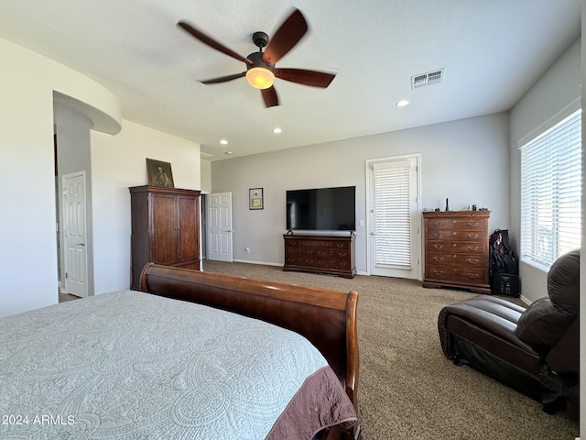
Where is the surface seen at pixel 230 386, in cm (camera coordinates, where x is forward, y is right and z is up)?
(74, -19, -51)

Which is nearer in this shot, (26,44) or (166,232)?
(26,44)

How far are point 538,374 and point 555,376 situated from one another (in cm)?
7

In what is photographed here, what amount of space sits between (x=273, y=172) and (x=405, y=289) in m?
3.81

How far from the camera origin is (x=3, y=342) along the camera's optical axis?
1.04 m

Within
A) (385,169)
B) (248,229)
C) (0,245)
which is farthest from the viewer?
(248,229)

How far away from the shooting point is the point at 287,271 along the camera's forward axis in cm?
530

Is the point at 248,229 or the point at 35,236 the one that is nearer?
the point at 35,236

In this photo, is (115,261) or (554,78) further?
(115,261)

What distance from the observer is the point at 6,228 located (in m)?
2.16

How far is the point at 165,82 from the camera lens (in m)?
2.83

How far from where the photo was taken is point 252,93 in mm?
3115

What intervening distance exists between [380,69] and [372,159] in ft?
7.62

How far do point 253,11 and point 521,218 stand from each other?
167 inches

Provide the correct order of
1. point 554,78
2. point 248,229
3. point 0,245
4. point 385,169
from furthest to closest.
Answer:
point 248,229
point 385,169
point 554,78
point 0,245

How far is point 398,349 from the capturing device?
7.19 feet

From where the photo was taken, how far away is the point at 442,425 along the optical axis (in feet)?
4.62

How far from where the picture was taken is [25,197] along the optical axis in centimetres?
227

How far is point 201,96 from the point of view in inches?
125

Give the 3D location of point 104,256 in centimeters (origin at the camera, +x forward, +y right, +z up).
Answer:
(368, -287, -55)

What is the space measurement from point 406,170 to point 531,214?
6.17 feet

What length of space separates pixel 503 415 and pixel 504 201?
3.54m

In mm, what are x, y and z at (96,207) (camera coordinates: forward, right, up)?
(3602, -2926, 184)
